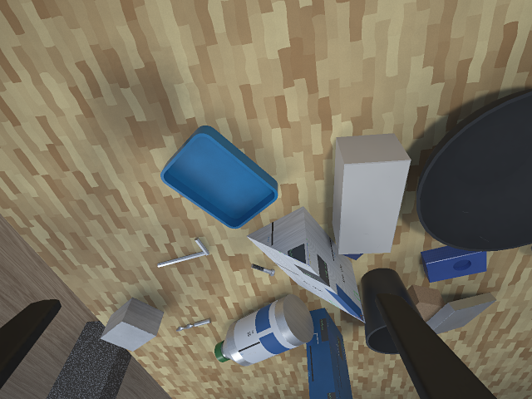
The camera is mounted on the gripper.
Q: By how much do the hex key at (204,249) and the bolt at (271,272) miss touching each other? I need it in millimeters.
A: 56 millimeters
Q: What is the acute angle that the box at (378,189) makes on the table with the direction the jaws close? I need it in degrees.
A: 84 degrees
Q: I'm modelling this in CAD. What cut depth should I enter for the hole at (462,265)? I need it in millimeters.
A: 6 millimeters
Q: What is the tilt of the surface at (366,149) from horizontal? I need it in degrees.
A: 90 degrees
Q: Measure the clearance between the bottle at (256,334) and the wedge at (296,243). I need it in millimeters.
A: 20 millimeters
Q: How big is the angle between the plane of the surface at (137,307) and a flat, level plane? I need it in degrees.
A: 90 degrees
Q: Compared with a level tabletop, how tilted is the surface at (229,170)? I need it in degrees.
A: 0 degrees
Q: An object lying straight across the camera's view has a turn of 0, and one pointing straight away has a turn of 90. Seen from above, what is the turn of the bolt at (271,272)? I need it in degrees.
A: 26 degrees
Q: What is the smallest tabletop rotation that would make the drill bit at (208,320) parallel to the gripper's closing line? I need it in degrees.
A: 29 degrees
